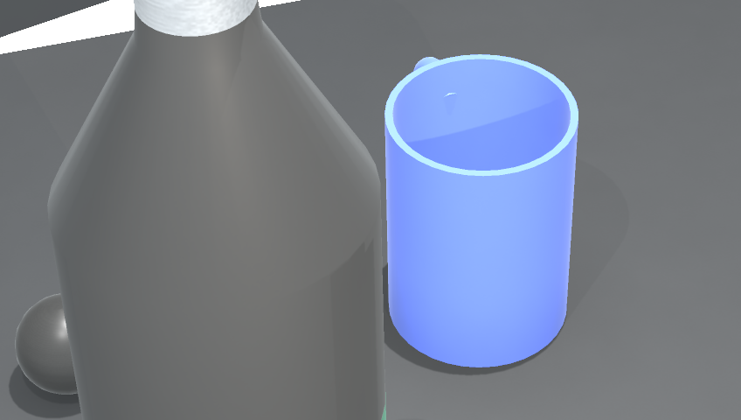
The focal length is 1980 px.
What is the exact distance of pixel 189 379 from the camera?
509mm

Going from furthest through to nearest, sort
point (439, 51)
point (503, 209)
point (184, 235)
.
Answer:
point (439, 51)
point (503, 209)
point (184, 235)

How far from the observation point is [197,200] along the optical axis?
485 mm

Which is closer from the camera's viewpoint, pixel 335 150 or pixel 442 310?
pixel 335 150

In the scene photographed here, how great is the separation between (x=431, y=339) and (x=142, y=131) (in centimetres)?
32.7

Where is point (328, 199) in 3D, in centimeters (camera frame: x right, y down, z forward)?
(-1.0, -0.3, 50.1)

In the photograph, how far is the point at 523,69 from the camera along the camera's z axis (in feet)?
2.558

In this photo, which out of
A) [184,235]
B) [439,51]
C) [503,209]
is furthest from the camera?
[439,51]

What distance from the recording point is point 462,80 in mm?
789

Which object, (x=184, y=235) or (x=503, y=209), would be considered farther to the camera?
(x=503, y=209)

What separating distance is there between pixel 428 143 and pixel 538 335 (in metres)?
0.089

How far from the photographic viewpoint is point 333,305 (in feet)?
1.670

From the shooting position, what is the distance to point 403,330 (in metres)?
0.807

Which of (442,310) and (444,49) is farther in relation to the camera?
(444,49)

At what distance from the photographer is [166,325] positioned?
497mm

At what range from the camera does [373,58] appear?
3.121ft

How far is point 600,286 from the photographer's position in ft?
2.723

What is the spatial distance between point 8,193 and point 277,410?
0.392m

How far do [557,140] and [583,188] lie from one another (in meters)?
0.097

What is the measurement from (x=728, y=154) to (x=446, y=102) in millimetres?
164

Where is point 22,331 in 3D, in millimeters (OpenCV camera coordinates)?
(-135, 47, 772)

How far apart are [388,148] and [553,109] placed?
0.230 feet

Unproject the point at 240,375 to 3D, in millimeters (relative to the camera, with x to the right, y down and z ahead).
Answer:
(-33, 42, 508)
